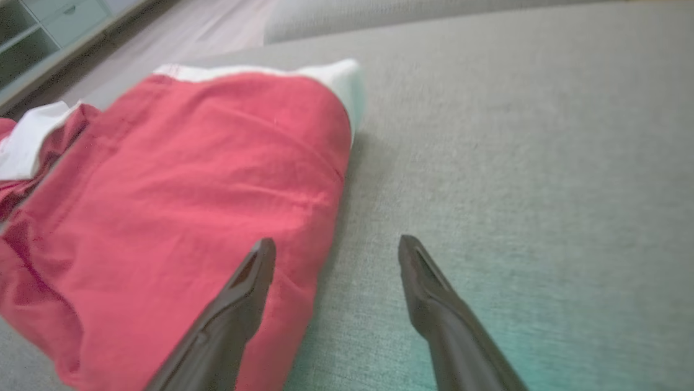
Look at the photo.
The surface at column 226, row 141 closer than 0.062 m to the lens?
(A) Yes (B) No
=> (B)
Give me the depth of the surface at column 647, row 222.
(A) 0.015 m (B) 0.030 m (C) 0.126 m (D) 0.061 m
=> (C)
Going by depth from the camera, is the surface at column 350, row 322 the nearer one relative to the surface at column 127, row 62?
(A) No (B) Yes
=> (B)
